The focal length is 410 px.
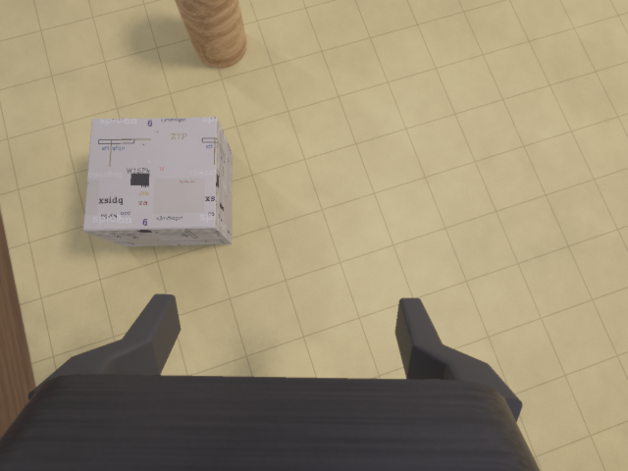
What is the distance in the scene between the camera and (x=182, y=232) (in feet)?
0.737

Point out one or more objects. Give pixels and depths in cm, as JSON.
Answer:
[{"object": "cylinder", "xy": [215, 30], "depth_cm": 25.3}, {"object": "box", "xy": [159, 182], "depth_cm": 22.0}]

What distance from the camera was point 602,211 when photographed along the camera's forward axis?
11.06 inches

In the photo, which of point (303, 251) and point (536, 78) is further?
point (536, 78)

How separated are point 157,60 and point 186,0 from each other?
7.5cm

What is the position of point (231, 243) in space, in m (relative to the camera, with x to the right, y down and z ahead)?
(-0.054, 0.005, 0.266)

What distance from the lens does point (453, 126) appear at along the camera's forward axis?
290 millimetres

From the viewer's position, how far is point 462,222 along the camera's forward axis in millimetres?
277

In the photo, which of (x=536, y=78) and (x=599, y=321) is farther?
(x=536, y=78)

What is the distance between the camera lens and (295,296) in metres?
0.264

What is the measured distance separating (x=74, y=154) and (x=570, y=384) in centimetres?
36.0

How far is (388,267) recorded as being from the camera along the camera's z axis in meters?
0.269

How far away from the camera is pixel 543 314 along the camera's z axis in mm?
267

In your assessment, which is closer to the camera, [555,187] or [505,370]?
[505,370]

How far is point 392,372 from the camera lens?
25.7 cm

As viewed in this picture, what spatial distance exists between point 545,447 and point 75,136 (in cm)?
36.7

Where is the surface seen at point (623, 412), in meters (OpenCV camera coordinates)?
(0.195, 0.112, 0.257)

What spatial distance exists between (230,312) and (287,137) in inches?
4.91
